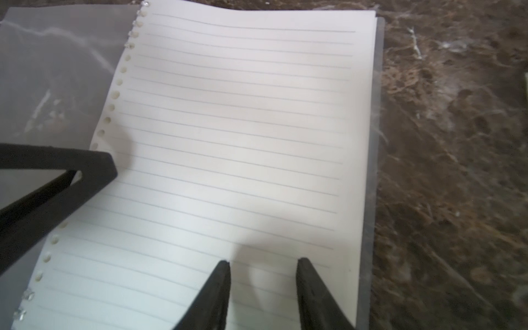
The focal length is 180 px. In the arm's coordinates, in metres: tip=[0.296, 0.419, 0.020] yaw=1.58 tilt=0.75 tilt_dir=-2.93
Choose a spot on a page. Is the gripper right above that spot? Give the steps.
Page: pixel (231, 131)
Going straight down, the gripper lands at: (266, 265)
Offset right in the image ≈ -0.022 m
Offset up in the image ≈ 0.074 m
Image right, in the arm's axes = (cos(yaw), sin(yaw)) = (cos(1.58), sin(1.58)) = (-0.009, 1.000)
Image up, in the arm's axes = (-sin(yaw), cos(yaw)) = (-1.000, -0.009)
Move = offset right × image right + offset up × image up = -0.022 × (-0.009, 1.000) + 0.074 × (-1.000, -0.009) = (-0.074, -0.023) m
Goal = tip + move = (0.296, 0.419) + (-0.074, -0.023) = (0.222, 0.396) m
Distance to move = √((-0.074)² + (-0.023)²) = 0.077 m
Lined up (within 0.02 m)? 0.077 ≥ 0.02, so no
